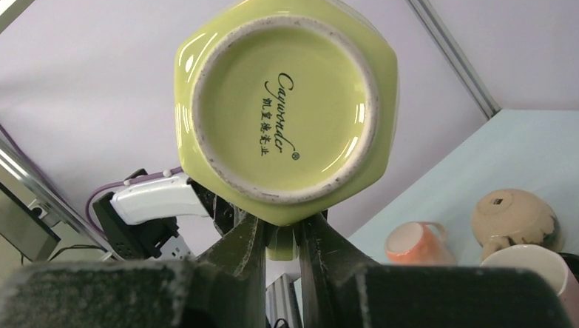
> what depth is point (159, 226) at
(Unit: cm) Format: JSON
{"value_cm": 51.2}
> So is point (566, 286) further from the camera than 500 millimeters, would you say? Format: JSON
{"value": false}
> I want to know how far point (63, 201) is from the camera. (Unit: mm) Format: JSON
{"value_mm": 814}
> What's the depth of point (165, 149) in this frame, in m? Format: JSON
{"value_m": 0.814}
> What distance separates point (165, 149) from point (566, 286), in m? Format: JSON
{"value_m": 0.790}
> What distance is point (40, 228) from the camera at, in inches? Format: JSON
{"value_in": 27.4}
